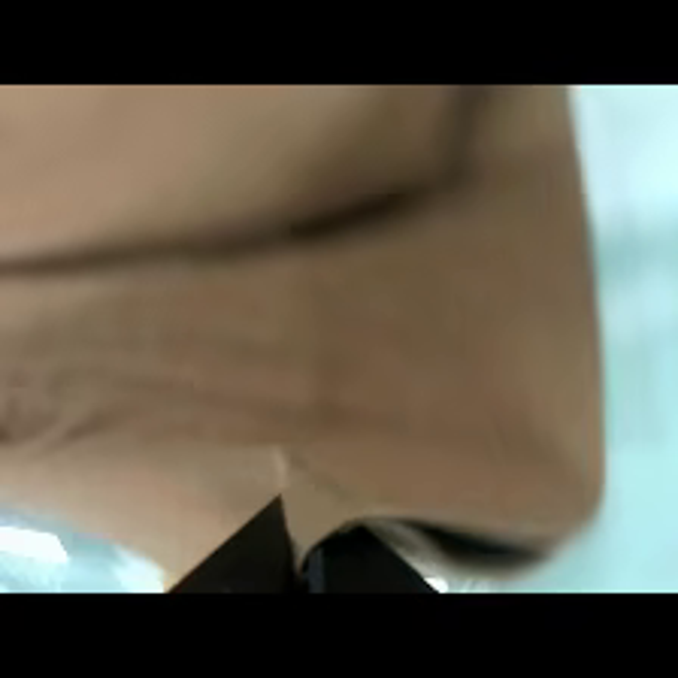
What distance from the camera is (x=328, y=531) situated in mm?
164

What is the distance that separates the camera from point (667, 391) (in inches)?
7.28

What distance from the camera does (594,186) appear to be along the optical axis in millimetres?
181

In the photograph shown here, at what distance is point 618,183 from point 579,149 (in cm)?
1.3

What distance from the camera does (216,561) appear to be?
144 millimetres

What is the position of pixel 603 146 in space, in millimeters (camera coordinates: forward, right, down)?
(176, 78, -58)

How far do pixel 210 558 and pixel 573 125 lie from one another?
5.50 inches

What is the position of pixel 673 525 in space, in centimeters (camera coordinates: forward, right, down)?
(19.7, 10.7, 4.2)

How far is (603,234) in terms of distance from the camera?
18.3 cm

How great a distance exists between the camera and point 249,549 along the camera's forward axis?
151 mm

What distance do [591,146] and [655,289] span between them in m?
0.040

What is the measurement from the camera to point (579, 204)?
18.5 cm

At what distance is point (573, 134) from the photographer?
17.9 cm

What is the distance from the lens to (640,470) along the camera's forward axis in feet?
0.650

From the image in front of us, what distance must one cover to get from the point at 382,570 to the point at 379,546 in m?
0.014

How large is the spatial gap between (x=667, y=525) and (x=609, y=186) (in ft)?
0.316

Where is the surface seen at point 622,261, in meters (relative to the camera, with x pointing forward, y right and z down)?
(0.183, 0.086, -0.030)
